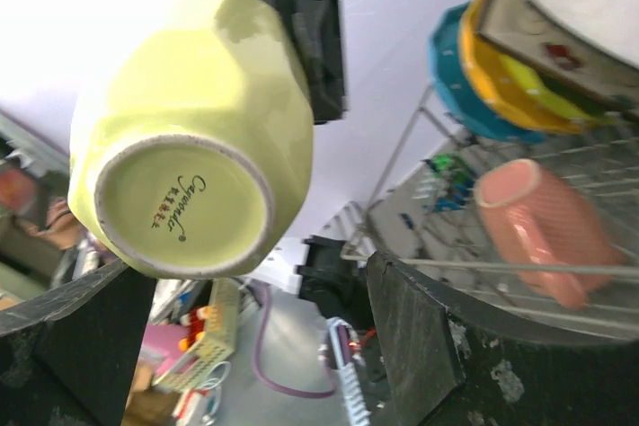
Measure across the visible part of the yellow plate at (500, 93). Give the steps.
Real size ≈ 14.8 cm
Opposite edges: (462, 18), (541, 129)
Size in the image = √((541 − 462)² + (129 − 18)²) = 136 px
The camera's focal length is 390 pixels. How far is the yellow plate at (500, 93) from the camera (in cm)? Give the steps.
Distance = focal length × real size / size in the image = 390 × 14.8 / 136 = 42.4 cm
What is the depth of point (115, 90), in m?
0.094
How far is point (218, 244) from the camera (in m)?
0.109
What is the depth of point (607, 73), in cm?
33.3
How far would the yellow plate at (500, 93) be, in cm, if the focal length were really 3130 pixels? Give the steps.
Distance = focal length × real size / size in the image = 3130 × 14.8 / 136 = 340.6 cm
